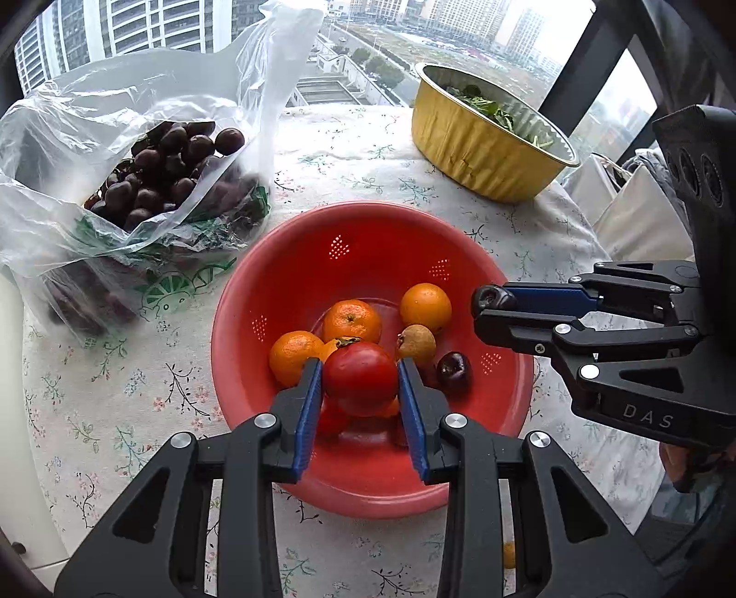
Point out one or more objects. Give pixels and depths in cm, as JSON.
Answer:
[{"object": "brownish small fruit", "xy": [416, 343], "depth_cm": 17.4}, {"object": "dark plum", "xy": [453, 368], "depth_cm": 17.9}]

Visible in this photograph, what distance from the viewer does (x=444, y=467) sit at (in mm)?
65

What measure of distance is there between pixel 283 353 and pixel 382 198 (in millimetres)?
186

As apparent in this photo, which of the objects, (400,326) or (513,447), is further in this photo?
(400,326)

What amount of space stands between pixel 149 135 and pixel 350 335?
267 millimetres

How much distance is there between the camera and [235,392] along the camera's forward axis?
0.406 ft

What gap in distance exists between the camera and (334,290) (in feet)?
0.692

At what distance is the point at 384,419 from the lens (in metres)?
0.178

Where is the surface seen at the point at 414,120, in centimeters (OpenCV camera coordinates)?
(7.1, -22.6, 31.4)

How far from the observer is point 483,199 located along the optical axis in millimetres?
308

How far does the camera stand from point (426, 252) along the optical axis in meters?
0.207

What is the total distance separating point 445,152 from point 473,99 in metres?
0.163

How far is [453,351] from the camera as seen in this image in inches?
8.14

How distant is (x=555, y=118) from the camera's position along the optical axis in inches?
19.93

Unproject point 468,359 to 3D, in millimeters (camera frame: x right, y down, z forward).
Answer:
(82, 48, 197)

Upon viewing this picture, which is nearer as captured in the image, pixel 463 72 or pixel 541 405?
pixel 541 405

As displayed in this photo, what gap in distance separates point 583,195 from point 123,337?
1.191m
